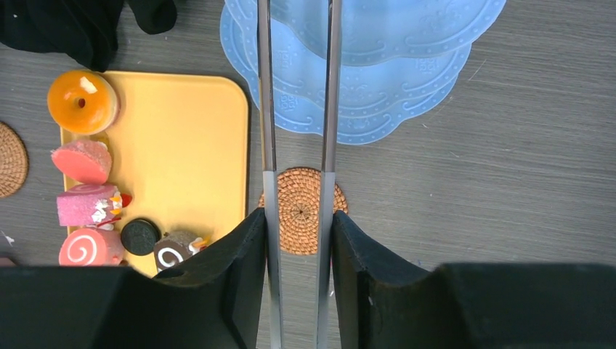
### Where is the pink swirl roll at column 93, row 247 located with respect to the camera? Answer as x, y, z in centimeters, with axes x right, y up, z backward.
[-24.2, -7.9, -35.7]

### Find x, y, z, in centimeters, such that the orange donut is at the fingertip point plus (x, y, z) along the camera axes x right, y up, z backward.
[-24.0, 10.6, -19.1]

